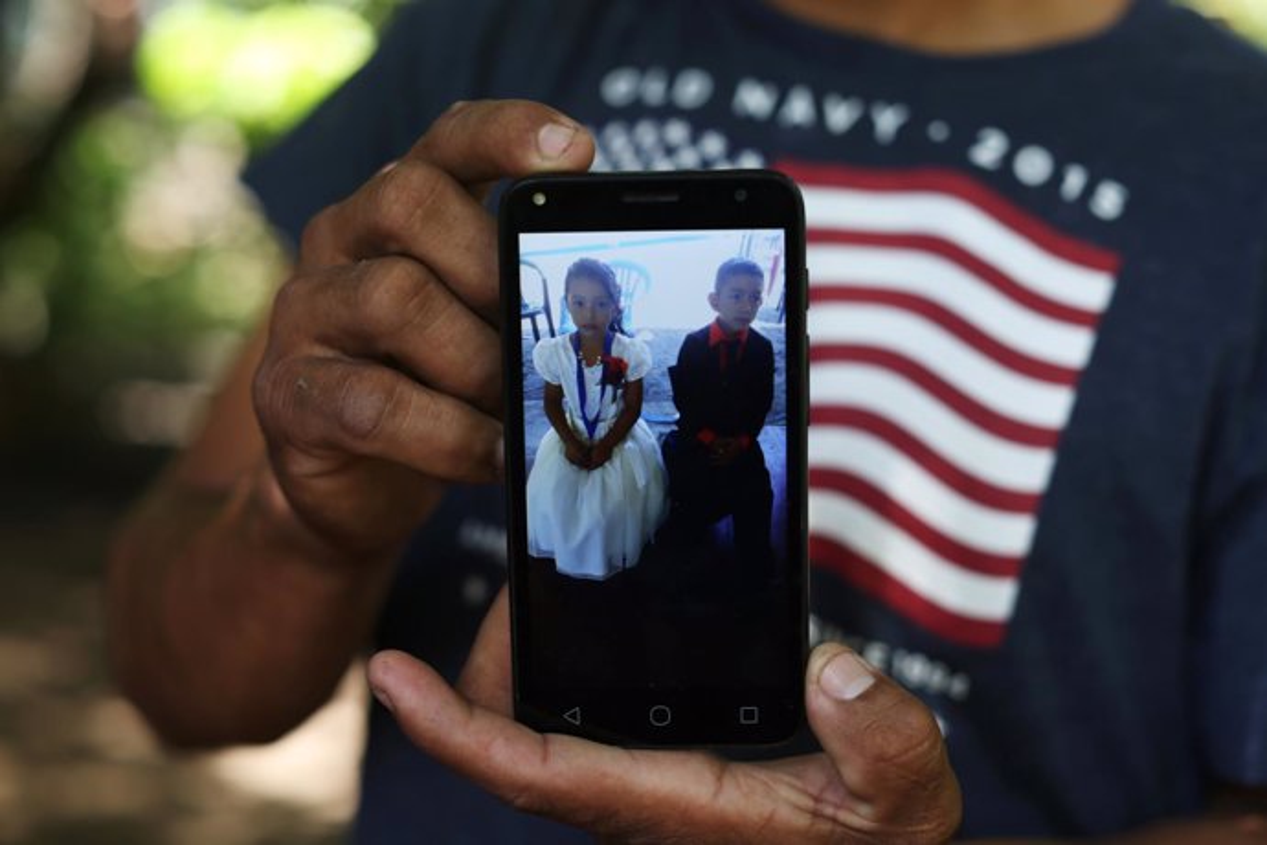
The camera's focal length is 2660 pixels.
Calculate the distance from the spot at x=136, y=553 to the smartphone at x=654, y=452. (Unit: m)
0.252 meters
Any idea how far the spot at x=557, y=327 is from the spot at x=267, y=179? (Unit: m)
0.203 meters
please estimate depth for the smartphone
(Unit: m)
0.658 meters
